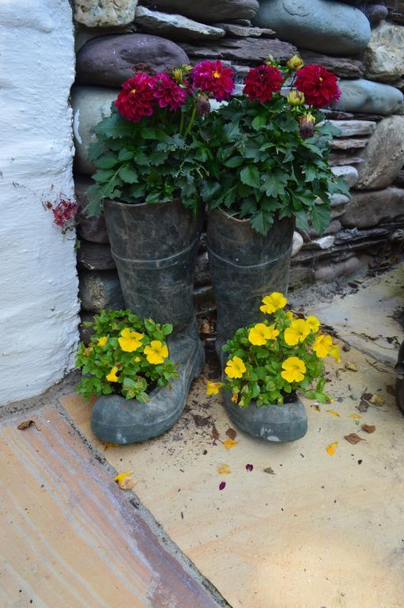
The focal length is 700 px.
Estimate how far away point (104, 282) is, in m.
1.308
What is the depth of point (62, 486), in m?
1.107
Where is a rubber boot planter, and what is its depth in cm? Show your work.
Pixel: (155, 298)
Opposite edges: (143, 440), (160, 205)
Apparent span = √((160 − 143)² + (440 − 205)²) = 236 px
Physical span ≈ 39.5 cm
Distance = focal length × physical span / apparent span = 700 × 39.5 / 236 = 117.2 cm
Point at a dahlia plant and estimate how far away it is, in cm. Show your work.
Pixel: (273, 147)
Opposite edges: (258, 231), (292, 57)
Apparent span = √((292 − 258)² + (231 − 57)²) = 177 px
Physical span ≈ 28.4 cm
Distance = focal length × physical span / apparent span = 700 × 28.4 / 177 = 112.3 cm
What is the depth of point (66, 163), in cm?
118.0
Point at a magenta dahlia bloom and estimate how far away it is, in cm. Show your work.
Pixel: (136, 97)
Opposite edges: (129, 119), (144, 73)
Apparent span = √((144 − 129)² + (119 − 73)²) = 48 px
Physical span ≈ 7.3 cm
Distance = focal length × physical span / apparent span = 700 × 7.3 / 48 = 106.5 cm
